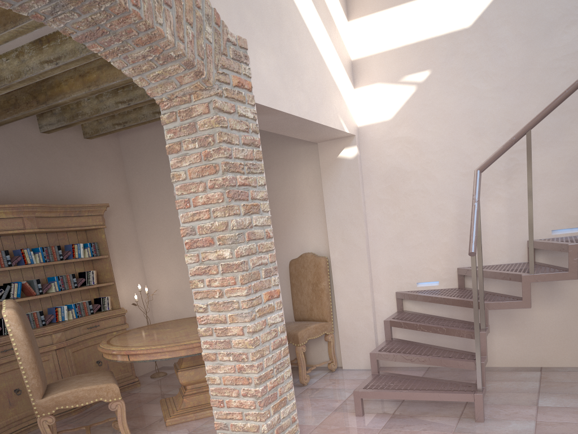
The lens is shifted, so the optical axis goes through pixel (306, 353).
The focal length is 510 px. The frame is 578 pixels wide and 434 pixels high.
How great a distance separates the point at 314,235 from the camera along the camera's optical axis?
5215 millimetres

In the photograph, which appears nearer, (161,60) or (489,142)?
(161,60)

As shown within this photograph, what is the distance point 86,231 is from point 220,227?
10.4ft

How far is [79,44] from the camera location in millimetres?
3283

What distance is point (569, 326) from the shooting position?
14.5ft

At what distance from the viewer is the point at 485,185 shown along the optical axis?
442 centimetres

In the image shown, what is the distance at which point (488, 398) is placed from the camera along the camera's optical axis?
4.00 meters

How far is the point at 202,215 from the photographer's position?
2985 millimetres

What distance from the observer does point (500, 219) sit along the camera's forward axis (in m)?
4.44

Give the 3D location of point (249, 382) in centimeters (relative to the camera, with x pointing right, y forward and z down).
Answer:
(-35, 316, 18)

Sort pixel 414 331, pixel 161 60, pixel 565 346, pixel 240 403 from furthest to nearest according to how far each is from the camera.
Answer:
pixel 414 331 → pixel 565 346 → pixel 240 403 → pixel 161 60

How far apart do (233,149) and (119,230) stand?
351cm

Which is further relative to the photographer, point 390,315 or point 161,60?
point 390,315

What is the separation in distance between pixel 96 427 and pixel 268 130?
9.50 feet

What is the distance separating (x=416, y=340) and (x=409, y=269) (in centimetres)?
69

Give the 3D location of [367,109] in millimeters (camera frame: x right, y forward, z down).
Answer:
(561, 4675, -2232)

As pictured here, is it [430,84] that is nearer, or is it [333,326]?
[430,84]

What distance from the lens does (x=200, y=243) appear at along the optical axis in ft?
9.99

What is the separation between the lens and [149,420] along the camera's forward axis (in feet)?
14.8

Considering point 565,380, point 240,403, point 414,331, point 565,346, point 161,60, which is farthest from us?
point 414,331

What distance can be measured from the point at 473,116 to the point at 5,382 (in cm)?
461

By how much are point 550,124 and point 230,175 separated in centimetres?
281

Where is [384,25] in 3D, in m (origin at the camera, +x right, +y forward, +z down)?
(0.68, 4.43, -2.84)
